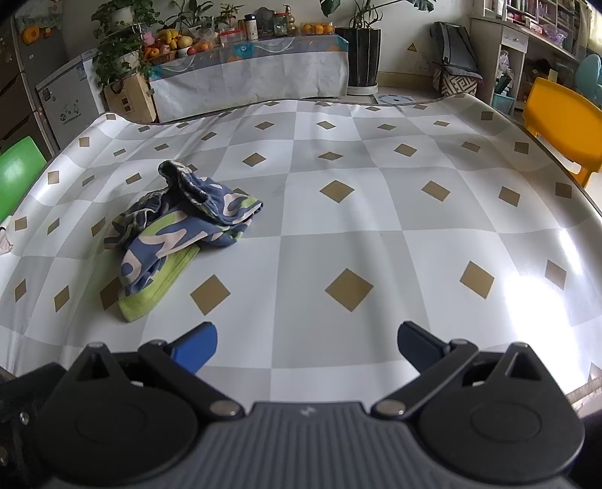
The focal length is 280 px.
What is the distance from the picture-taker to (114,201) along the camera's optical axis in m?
0.53

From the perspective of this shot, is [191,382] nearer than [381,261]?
Yes

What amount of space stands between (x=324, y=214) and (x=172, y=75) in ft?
5.34

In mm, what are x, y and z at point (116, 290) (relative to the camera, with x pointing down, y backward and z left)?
(46, -344, 284)

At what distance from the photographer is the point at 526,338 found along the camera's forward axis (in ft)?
0.84

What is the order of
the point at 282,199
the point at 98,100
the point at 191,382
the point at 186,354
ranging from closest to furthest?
the point at 191,382
the point at 186,354
the point at 282,199
the point at 98,100

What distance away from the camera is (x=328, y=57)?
1326mm

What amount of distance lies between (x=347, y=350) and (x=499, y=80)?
82.72 inches

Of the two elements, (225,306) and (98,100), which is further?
(98,100)

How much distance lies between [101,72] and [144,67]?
1.006 ft

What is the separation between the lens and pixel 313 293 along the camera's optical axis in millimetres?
326

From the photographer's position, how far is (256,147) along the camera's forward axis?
0.63 m

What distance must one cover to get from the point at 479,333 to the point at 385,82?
6.614 ft

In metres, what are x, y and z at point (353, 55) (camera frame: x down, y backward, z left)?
(-1.219, -1.342, -0.273)

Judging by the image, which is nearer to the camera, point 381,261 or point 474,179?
point 381,261

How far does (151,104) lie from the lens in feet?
4.47

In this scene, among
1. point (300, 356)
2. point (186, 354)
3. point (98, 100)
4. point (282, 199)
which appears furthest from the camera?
point (98, 100)

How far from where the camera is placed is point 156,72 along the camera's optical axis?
1262 mm

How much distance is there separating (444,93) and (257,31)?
4.311ft

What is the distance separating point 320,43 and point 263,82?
418mm

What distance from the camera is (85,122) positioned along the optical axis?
1.26 meters

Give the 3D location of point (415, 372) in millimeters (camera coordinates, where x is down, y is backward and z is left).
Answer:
(114, -251, -109)

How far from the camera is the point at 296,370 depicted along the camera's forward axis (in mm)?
267
